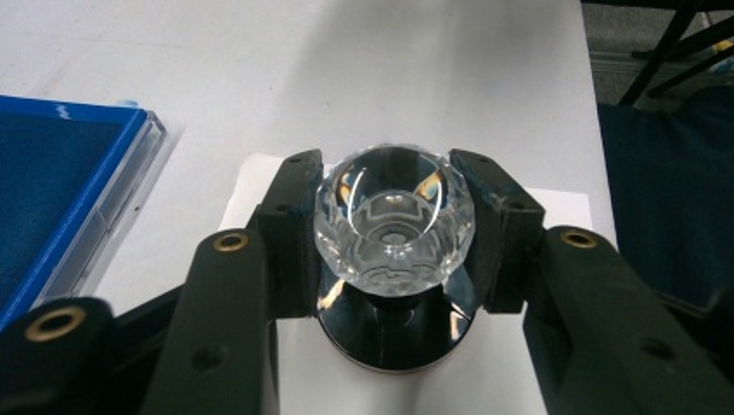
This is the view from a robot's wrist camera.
Prompt: The faceted crystal knob at (393, 220) width? Roughly is fine. Don't use digits.
Response: Thirty-six millimetres

